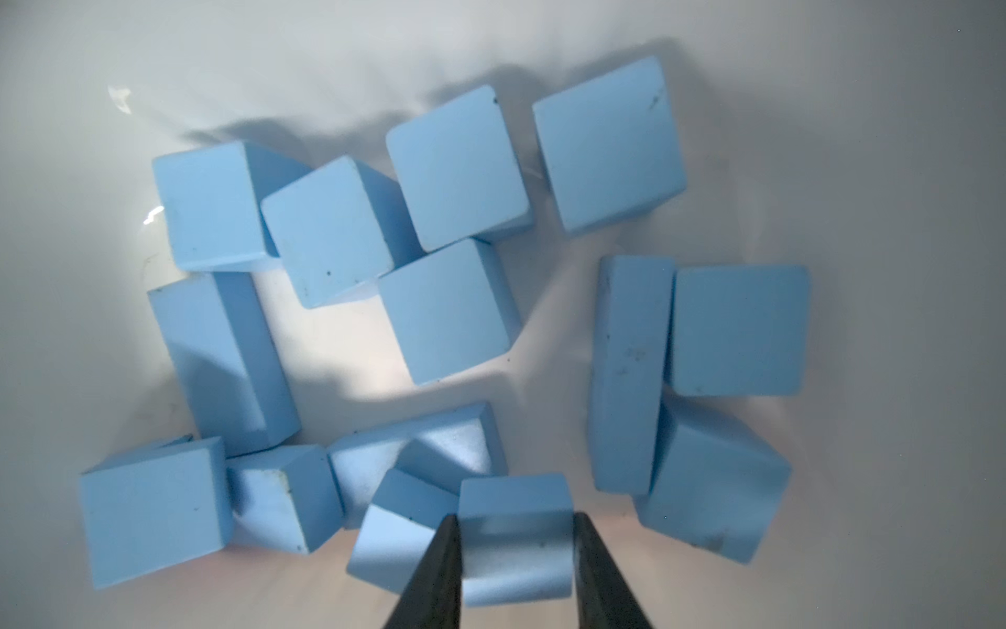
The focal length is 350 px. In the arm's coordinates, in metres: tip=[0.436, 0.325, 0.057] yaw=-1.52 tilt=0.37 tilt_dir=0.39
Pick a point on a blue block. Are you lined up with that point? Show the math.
Blue block: at (605, 123)
Where the gripper would land: (510, 528)
Error right in the image ≈ 0.022 m
Error up in the image ≈ 0.096 m
Image right, in the arm's axes = (cos(yaw), sin(yaw)) = (cos(-1.52), sin(-1.52)) = (0.051, -0.999)
Image up, in the arm's axes = (-sin(yaw), cos(yaw)) = (0.999, 0.051)
Move = error right × image right + error up × image up = 0.022 × (0.051, -0.999) + 0.096 × (0.999, 0.051) = (0.097, -0.017) m
Target = tip + move = (0.436, 0.325) + (0.097, -0.017) = (0.533, 0.308) m
Length of the move = √(0.097² + (-0.017)²) = 0.098 m
Lined up (within 0.02 m)? 0.098 ≥ 0.02, so no
